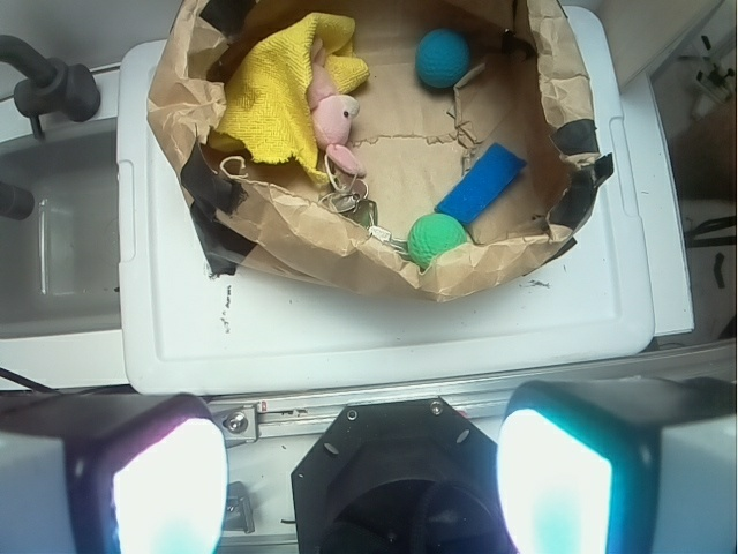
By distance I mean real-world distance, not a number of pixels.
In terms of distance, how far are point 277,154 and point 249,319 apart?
0.12 m

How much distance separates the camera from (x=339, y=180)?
28.5 cm

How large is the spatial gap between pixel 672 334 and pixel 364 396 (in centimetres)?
24.9

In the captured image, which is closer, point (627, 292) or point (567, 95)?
point (567, 95)

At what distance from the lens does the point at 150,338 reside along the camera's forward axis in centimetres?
28.5

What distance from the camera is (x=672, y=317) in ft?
0.93

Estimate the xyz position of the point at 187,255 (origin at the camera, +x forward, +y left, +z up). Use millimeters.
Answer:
(290, 125, 21)

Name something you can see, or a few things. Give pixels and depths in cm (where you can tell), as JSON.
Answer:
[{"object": "green ball", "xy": [437, 239], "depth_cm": 25.8}, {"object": "blue sponge", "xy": [480, 184], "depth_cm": 27.5}, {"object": "paper bag", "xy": [288, 236]}]

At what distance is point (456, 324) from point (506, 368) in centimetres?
5.0

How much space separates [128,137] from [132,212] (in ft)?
0.20

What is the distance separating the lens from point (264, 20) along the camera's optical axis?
25.2cm

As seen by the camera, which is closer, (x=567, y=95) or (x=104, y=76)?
(x=567, y=95)

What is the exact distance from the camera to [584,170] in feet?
0.60

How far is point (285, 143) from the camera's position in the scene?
0.27m

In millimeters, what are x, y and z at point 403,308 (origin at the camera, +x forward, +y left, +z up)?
(283, -39, -19)

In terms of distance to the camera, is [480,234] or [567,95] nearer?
[567,95]

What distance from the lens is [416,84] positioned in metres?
0.30

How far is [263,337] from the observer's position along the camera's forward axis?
0.28 m
